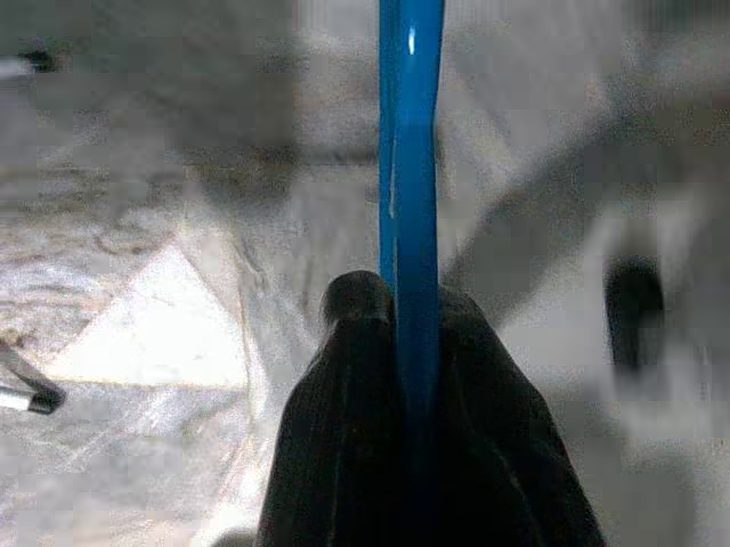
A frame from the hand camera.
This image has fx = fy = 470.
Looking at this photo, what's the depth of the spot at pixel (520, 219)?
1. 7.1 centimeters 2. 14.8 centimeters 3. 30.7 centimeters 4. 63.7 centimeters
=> 4
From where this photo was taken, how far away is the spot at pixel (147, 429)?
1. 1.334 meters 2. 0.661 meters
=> 2
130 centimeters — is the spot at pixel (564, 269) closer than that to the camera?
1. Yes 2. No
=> 1
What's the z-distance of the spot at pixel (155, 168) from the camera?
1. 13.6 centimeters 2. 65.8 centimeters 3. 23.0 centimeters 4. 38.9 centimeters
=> 2
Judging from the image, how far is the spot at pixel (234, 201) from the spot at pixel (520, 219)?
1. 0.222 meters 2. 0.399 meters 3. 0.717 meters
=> 2
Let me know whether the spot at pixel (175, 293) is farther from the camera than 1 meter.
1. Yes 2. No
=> 2
